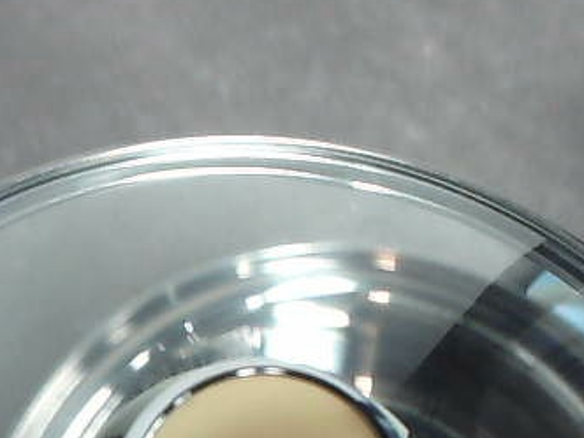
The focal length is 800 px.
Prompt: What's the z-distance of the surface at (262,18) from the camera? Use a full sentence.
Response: From where the picture was taken, the surface at (262,18) is about 66 cm away.

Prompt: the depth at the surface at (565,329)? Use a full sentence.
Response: Relative to the camera, the surface at (565,329) sits at a depth of 18 cm.

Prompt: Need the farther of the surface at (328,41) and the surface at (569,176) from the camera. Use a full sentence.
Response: Comparing the surface at (328,41) with the surface at (569,176), the object at greater depth is the surface at (328,41).

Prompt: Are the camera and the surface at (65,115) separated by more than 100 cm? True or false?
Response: False.

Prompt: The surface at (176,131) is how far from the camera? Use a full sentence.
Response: The z-distance from the camera to the surface at (176,131) is 57 cm.

